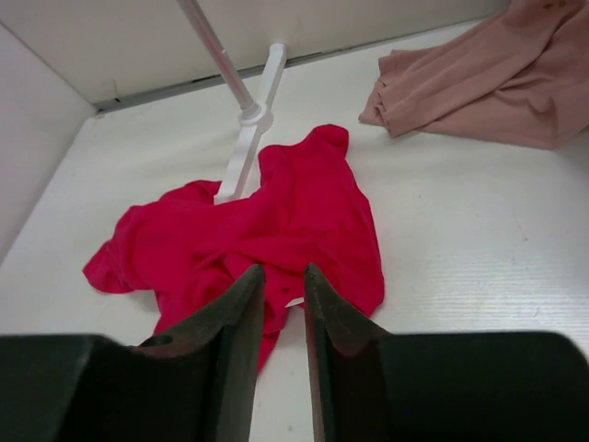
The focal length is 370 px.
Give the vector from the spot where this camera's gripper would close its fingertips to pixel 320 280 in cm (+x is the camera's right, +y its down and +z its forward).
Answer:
(1.3, 0.0, -2.7)

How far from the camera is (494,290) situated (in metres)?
0.366

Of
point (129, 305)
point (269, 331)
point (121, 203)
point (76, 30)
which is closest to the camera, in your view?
point (269, 331)

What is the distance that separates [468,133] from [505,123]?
1.70 inches

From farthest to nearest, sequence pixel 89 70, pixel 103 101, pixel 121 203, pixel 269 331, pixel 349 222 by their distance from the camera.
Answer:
1. pixel 103 101
2. pixel 89 70
3. pixel 121 203
4. pixel 349 222
5. pixel 269 331

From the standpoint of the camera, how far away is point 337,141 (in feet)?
1.738

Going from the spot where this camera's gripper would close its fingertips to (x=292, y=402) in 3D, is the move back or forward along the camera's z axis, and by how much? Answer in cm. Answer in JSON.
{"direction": "forward", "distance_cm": 23.6}

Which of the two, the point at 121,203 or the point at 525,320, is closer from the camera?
the point at 525,320

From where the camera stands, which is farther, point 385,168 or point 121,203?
point 121,203

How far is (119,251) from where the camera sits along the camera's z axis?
0.523m

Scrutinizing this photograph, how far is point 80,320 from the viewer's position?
0.568 metres

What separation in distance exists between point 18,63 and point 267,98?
1.983 feet

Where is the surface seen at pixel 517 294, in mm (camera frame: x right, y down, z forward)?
(219, 70, 357)

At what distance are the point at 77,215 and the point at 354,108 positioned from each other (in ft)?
1.879

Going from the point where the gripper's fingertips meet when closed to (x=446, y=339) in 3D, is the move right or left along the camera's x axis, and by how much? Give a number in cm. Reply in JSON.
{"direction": "right", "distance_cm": 1.9}

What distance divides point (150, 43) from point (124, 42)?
0.061 meters

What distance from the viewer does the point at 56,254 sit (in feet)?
2.227

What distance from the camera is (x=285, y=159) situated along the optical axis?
0.538 meters

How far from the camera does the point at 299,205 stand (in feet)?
1.626

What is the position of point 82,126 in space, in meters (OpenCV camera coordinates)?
(-0.551, -0.249, 0.926)

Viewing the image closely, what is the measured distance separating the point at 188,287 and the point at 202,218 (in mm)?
111

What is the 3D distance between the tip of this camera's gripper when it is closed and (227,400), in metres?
0.069

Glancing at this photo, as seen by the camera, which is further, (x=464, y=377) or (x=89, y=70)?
(x=89, y=70)

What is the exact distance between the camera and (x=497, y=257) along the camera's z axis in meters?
0.382

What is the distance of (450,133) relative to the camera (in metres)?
0.480

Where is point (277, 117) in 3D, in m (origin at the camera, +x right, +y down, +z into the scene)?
(-0.033, -0.186, 0.636)

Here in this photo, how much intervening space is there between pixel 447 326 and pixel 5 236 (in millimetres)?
868
